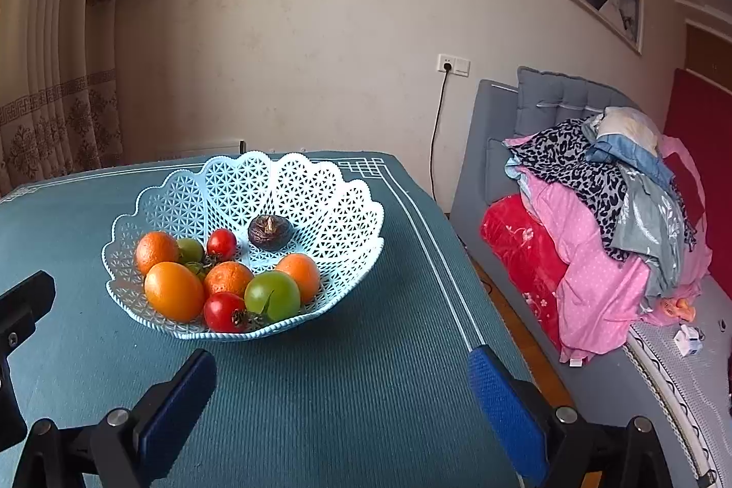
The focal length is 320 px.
the green tomato at pixel (275, 288) - width: 3cm
the dark wrinkled purple fruit width (real): 4cm
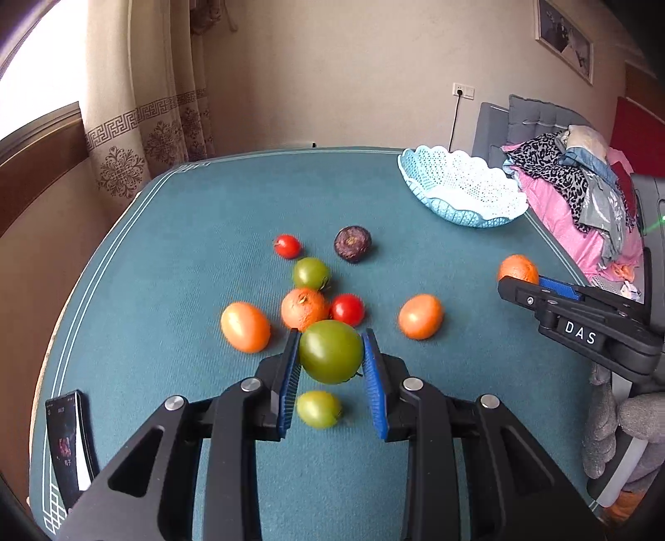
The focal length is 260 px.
the dark purple fruit at pixel (354, 239) - width: 4cm
